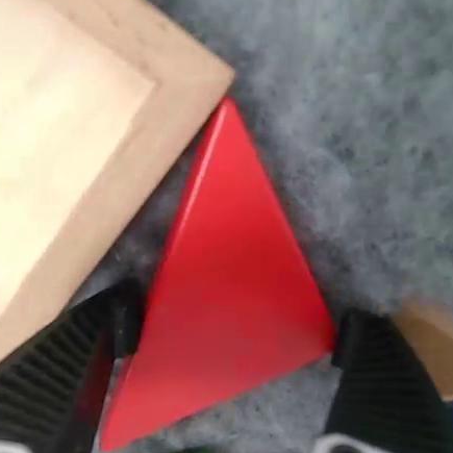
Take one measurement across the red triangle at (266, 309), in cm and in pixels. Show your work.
True span ≈ 4.6 cm
Endpoints: (158, 271), (334, 333)
Span in pixels = √((334 - 158)² + (333 - 271)²) = 187 px
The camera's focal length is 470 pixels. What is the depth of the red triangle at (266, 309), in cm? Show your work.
Distance = focal length × true span / span in pixels = 470 × 4.6 / 187 = 11.6 cm
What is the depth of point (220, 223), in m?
0.099
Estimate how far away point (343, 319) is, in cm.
11.2
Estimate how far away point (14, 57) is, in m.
0.093
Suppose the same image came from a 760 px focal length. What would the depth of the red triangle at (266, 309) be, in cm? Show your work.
Distance = focal length × true span / span in pixels = 760 × 4.6 / 187 = 18.7 cm
